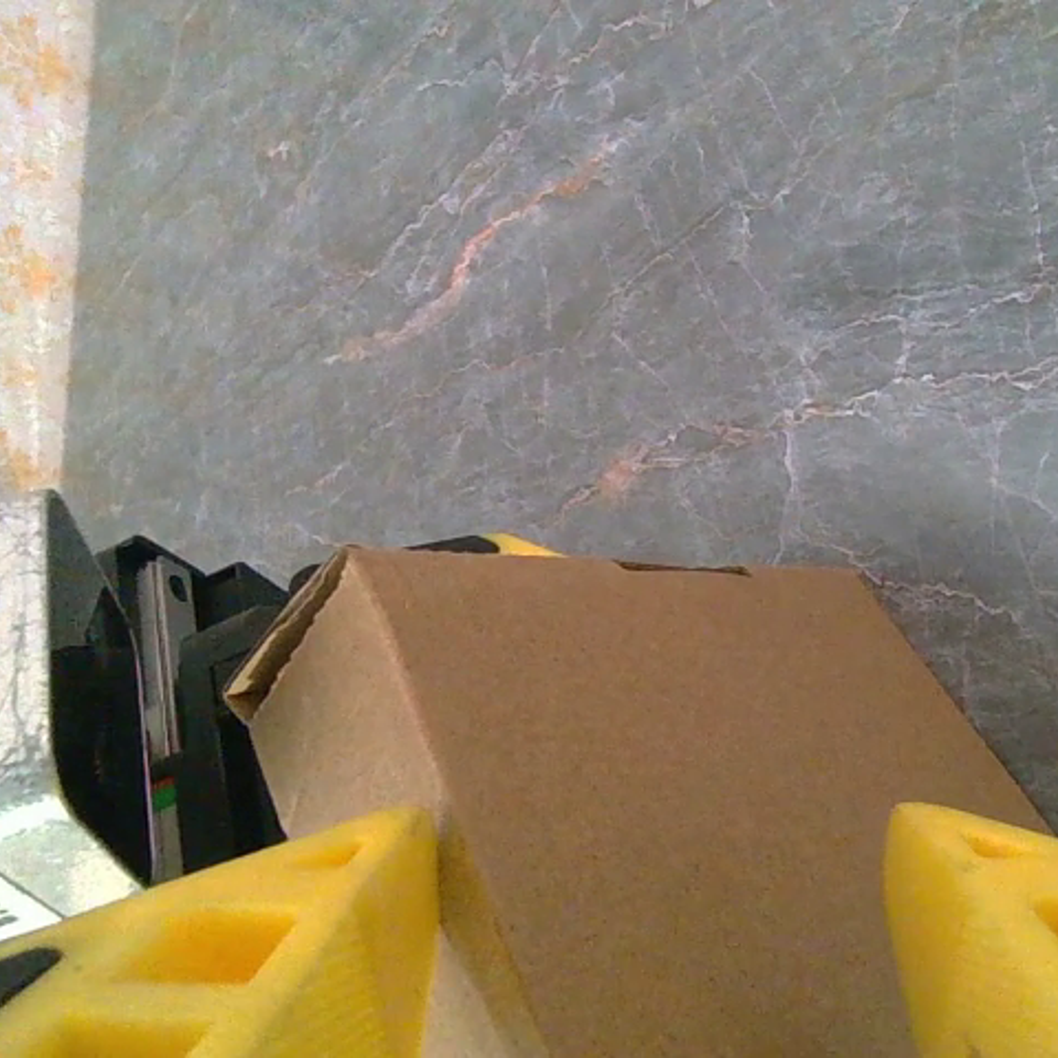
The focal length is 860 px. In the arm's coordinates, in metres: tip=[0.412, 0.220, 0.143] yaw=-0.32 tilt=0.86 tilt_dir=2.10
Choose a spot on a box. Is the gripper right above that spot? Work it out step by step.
Box: at (662, 759)
Where the gripper would land: (1035, 714)
Error right in the image ≈ -0.014 m
Error up in the image ≈ 0.005 m, ignoring height (the point only appears below the landing spot because of the viewpoint)
Image right, in the arm's axes = (cos(yaw), sin(yaw)) = (cos(-0.32), sin(-0.32)) = (0.949, -0.315)
Image up, in the arm's axes = (-sin(yaw), cos(yaw)) = (0.315, 0.949)
Move = error right * image right + error up * image up = -0.014 * (0.949, -0.315) + 0.005 * (0.315, 0.949) = (-0.012, 0.009) m
Target = tip + move = (0.412, 0.220) + (-0.012, 0.009) = (0.400, 0.229) m
Length of the move = sqrt((-0.012)^2 + 0.009^2) = 0.015 m
Lined up (within 0.02 m)? 0.015 < 0.02, so yes
